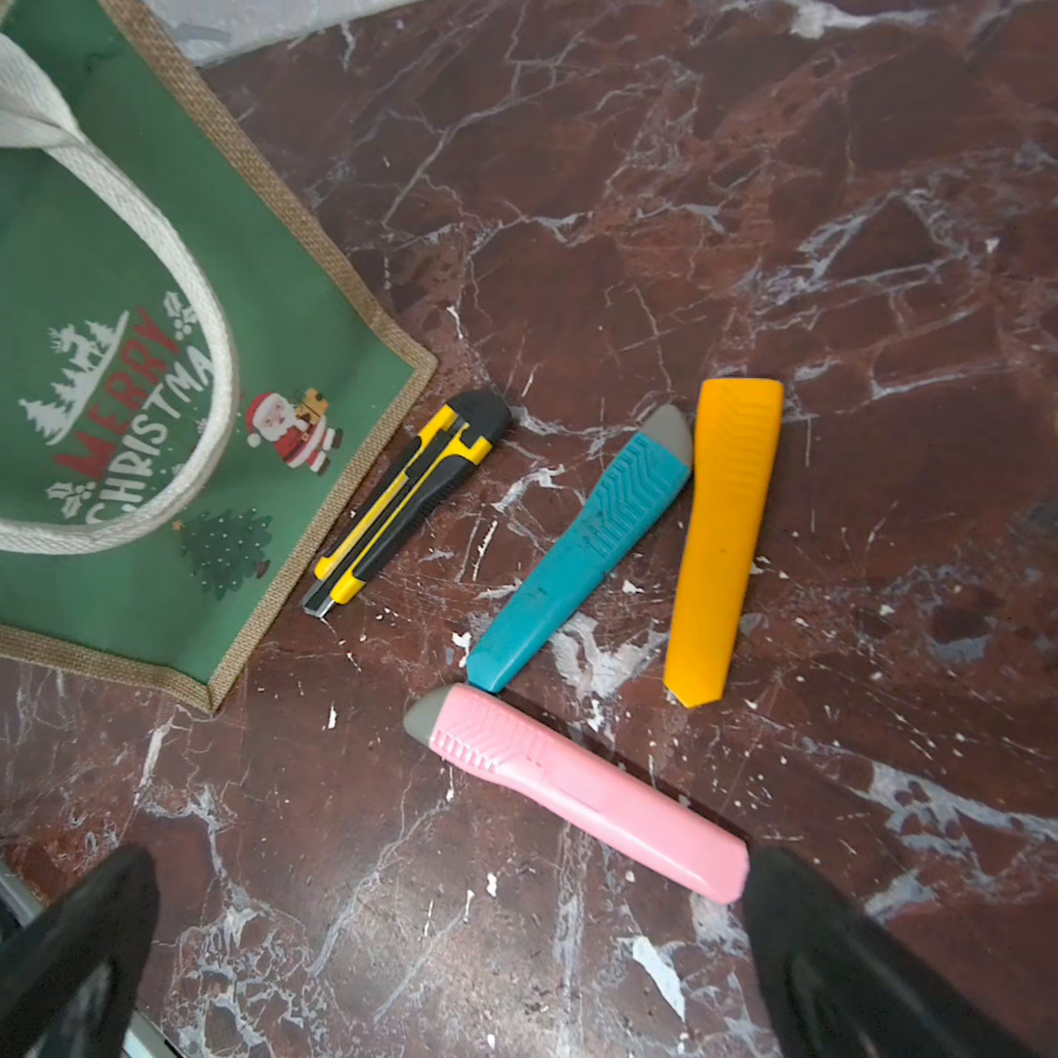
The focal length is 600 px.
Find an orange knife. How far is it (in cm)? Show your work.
Pixel: (721, 539)
Edges: (703, 705), (744, 378)
Span in the image = √((744 − 703)² + (705 − 378)²) = 330 px
True span ≈ 13.7 cm
Depth = focal length × true span ÷ span in the image = 600 × 13.7 ÷ 330 = 24.9 cm
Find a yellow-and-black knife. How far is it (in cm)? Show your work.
Pixel: (406, 498)
Edges: (303, 609), (497, 395)
Span in the image = √((497 − 303)² + (609 − 395)²) = 289 px
True span ≈ 16.3 cm
Depth = focal length × true span ÷ span in the image = 600 × 16.3 ÷ 289 = 33.8 cm
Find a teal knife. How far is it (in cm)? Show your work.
Pixel: (581, 557)
Edges: (477, 687), (688, 424)
Span in the image = √((688 − 477)² + (687 − 424)²) = 337 px
True span ≈ 15.5 cm
Depth = focal length × true span ÷ span in the image = 600 × 15.5 ÷ 337 = 27.6 cm
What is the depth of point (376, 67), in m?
0.50
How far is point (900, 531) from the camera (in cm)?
24.3
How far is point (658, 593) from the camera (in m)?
0.28
